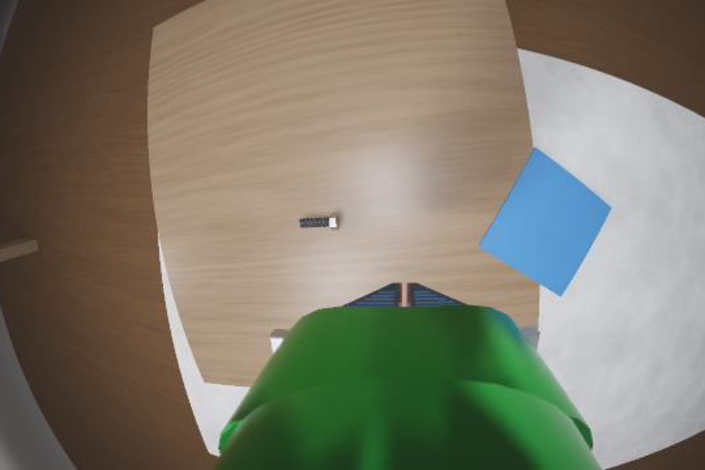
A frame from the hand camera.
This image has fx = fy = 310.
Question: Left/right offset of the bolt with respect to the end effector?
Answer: For the bolt: 6.3 cm left.

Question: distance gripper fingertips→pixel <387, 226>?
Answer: Around 9.5 cm to pixel <387, 226>.

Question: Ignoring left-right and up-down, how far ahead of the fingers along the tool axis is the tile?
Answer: About 8.9 cm, forward only.

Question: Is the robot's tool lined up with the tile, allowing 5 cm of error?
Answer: nope

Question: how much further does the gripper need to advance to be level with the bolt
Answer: Something like 8.3 cm.

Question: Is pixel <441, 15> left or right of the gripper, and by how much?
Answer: Probably 3.2 cm right.

